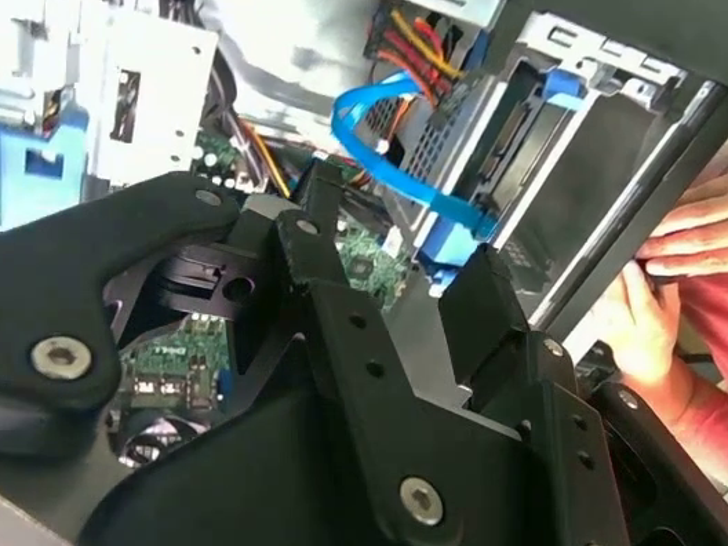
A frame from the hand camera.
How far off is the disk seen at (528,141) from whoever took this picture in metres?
Approximately 0.242m

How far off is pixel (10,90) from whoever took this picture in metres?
Approximately 0.169m

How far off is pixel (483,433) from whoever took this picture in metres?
Approximately 0.091m

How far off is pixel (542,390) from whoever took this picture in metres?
Approximately 0.102m

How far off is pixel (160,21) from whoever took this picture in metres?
Approximately 0.166m

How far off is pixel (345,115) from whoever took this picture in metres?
Approximately 0.235m

